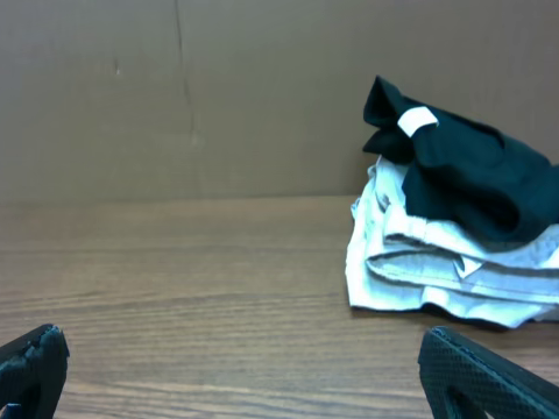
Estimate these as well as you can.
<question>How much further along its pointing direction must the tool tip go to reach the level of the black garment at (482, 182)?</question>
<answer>8.2 inches</answer>
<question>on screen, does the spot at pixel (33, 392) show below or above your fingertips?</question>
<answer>below</answer>
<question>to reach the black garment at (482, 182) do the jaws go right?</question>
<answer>yes</answer>
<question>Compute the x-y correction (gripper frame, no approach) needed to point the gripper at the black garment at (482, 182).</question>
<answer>right 7.4 inches and down 1.3 inches</answer>
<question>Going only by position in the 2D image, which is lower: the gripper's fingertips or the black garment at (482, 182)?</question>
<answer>the gripper's fingertips</answer>
